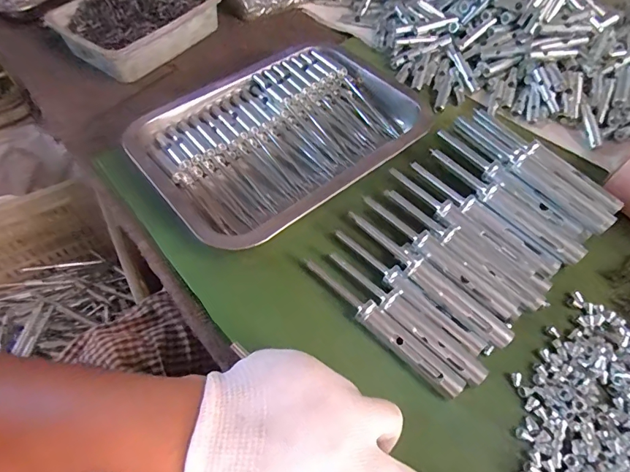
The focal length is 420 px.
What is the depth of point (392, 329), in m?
0.307
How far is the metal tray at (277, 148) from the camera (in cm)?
40.5
